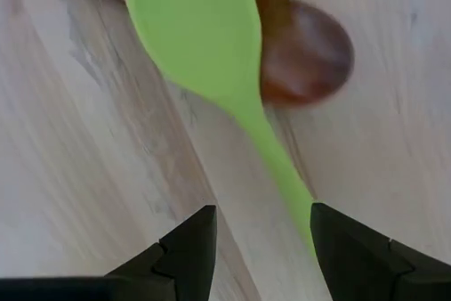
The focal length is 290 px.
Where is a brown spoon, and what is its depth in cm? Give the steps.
Pixel: (311, 59)
Edges: (263, 54), (352, 50)
Apparent size = √((352 − 263)² + (54 − 50)²) = 89 px
True size ≈ 3.7 cm
Depth = focal length × true size ÷ apparent size = 290 × 3.7 ÷ 89 = 12.1 cm
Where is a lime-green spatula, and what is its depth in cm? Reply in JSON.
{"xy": [206, 53], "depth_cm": 11.0}
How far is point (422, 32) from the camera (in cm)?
12.2
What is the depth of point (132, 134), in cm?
14.6
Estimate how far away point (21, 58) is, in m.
0.143
